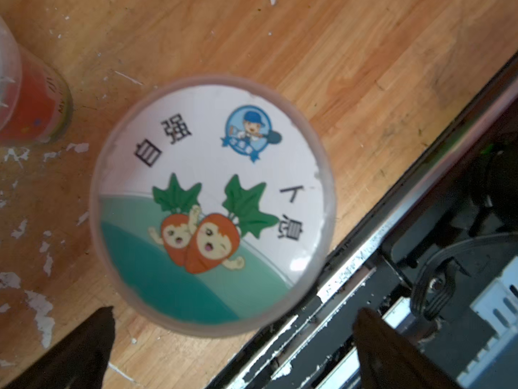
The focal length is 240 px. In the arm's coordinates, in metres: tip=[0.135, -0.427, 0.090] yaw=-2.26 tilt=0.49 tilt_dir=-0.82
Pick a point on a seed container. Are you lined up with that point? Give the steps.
Seed container: at (213, 205)
Going straight down, the gripper lands at: (231, 318)
Error right in the image ≈ -0.008 m
Error up in the image ≈ 0.043 m
Image right, in the arm's axes = (cos(yaw), sin(yaw)) = (cos(-2.26), sin(-2.26)) = (-0.636, -0.772)
Image up, in the arm's axes = (-sin(yaw), cos(yaw)) = (0.772, -0.636)
Move = error right · image right + error up · image up = -0.008 · (-0.636, -0.772) + 0.043 · (0.772, -0.636) = (0.038, -0.021) m
Goal = tip + move = (0.135, -0.427) + (0.038, -0.021) = (0.173, -0.448) m
Distance to move = √(0.038² + (-0.021)²) = 0.043 m
Lined up (within 0.02 m)? 0.043 ≥ 0.02, so no
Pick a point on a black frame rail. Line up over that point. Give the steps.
Black frame rail: at (424, 204)
Going straight down, the gripper lands at: (231, 318)
Error right in the image ≈ 0.142 m
Error up in the image ≈ 0.035 m
Image right, in the arm's axes = (cos(yaw), sin(yaw)) = (cos(-2.26), sin(-2.26)) = (-0.636, -0.772)
Image up, in the arm's axes = (-sin(yaw), cos(yaw)) = (0.772, -0.636)
Move = error right · image right + error up · image up = 0.142 · (-0.636, -0.772) + 0.035 · (0.772, -0.636) = (-0.063, -0.132) m
Goal = tip + move = (0.135, -0.427) + (-0.063, -0.132) = (0.072, -0.559) m
Distance to move = √((-0.063)² + (-0.132)²) = 0.146 m
Lined up before the move (within 0.02 m)? 0.146 ≥ 0.02, so no
